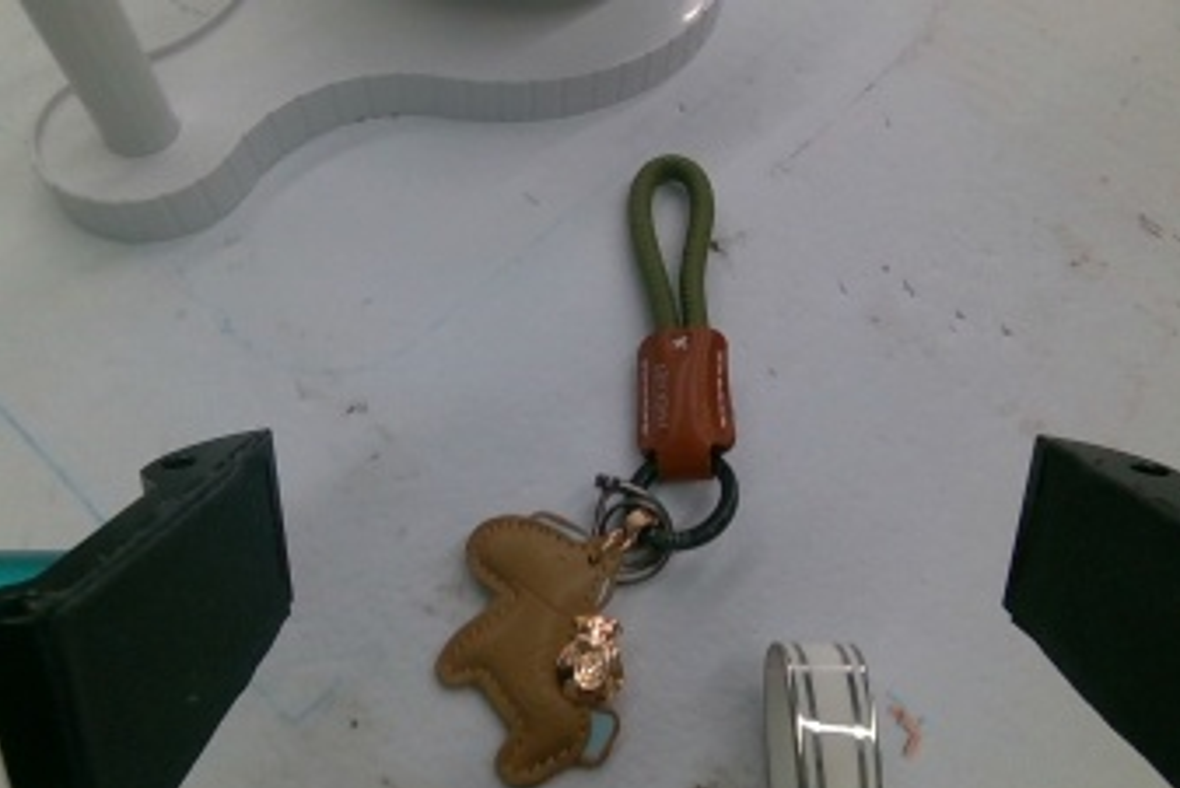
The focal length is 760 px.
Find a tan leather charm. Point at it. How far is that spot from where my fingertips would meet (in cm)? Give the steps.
Where the fingertips would meet: pixel (635, 470), depth ≈ 11.4 cm
Tan leather charm: pixel (530, 653), depth ≈ 16.6 cm
Ahead = object depth − fingertip depth = 16.6 − 11.4 = 5.2 cm
Right of the fingertips ≈ -1.8 cm
Down from the fingertips ≈ 4.4 cm
Total distance = √(ahead² + right² + down²) = √(5.2² + (-1.8)² + 4.4²) = 7.0 cm
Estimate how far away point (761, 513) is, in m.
0.192
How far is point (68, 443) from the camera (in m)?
0.186
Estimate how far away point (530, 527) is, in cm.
17.7
